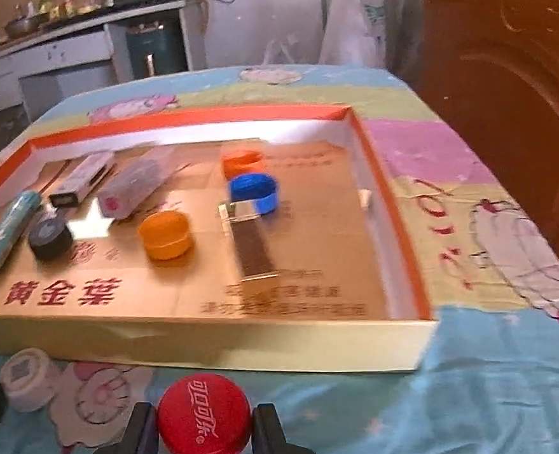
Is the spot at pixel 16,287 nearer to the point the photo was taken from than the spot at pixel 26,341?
No.
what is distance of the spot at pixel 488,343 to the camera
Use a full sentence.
In this image, the depth of the spot at pixel 488,343 is roughly 6.5 in.
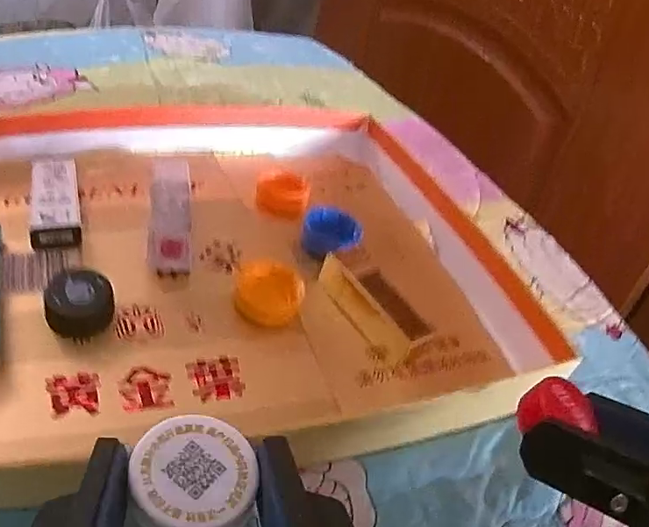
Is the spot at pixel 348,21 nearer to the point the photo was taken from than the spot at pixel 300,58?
No.
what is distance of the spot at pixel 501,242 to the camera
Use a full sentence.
In this image, the depth of the spot at pixel 501,242 is roughly 14.2 in.
